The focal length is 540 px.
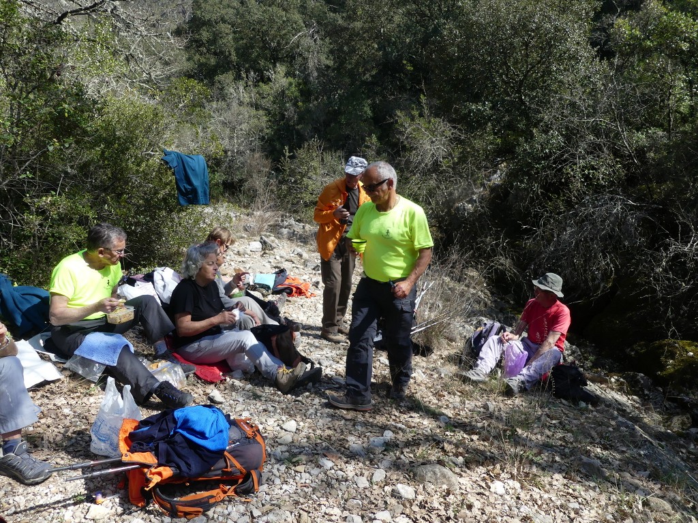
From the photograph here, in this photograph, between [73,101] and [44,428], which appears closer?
[44,428]

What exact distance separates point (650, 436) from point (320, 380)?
292 centimetres

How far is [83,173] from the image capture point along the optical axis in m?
6.42

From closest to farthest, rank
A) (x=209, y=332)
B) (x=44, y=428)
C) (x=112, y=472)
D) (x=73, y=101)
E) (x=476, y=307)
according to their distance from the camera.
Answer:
1. (x=112, y=472)
2. (x=44, y=428)
3. (x=209, y=332)
4. (x=73, y=101)
5. (x=476, y=307)

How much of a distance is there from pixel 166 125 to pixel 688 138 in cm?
715

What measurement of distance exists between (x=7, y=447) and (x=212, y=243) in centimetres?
182

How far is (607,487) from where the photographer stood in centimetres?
340

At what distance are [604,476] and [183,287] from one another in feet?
10.4

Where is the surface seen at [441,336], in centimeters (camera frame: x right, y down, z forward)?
(96, 78, 560)

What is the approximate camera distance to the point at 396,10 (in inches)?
701

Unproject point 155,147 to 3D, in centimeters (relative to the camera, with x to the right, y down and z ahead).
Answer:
(-258, -152, 721)

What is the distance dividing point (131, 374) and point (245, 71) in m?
19.8

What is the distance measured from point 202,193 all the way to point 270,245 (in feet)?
6.83

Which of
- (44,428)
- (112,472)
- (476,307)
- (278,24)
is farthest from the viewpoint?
(278,24)

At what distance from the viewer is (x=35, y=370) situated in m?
3.64

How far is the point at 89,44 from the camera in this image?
6.93m

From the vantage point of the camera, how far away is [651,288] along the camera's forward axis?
750 cm

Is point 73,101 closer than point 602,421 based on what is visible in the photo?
No

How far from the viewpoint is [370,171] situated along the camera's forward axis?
11.6ft

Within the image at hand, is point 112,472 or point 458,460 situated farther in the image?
point 458,460

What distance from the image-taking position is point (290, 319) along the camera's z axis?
580 cm

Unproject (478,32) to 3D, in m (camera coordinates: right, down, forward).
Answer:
(2.73, -4.85, 11.43)

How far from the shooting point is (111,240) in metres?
3.79
